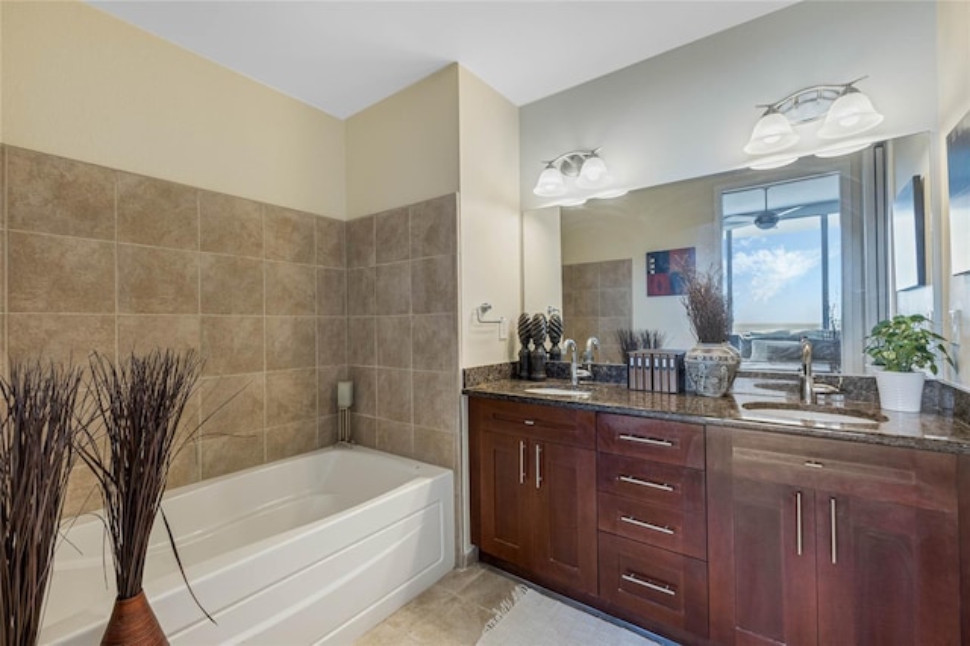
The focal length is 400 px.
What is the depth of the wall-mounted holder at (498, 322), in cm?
230.1
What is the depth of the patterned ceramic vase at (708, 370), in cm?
179.2
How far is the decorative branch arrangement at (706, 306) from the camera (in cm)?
193.3
